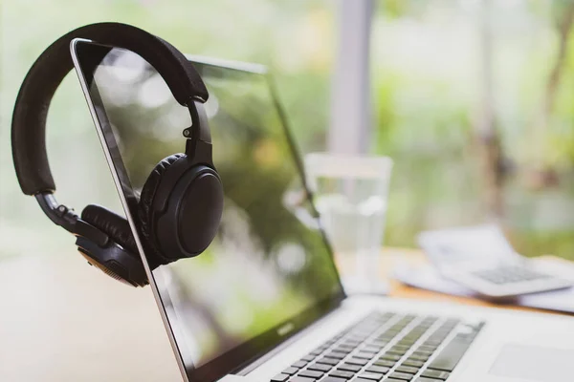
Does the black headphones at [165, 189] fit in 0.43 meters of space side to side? yes
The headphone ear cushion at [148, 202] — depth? 0.697 meters
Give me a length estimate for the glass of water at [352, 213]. 0.152 meters
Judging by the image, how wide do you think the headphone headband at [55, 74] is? 0.133 meters
